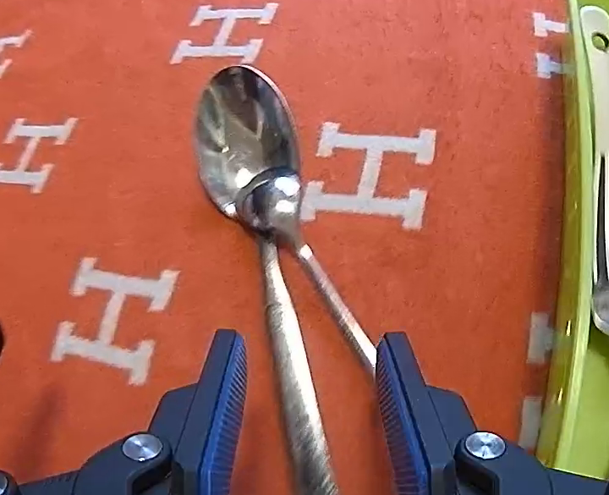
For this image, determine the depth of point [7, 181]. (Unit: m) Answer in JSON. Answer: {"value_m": 0.232}
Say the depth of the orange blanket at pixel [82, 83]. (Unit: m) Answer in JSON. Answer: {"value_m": 0.251}
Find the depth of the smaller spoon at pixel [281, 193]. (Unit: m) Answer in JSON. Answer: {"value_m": 0.187}
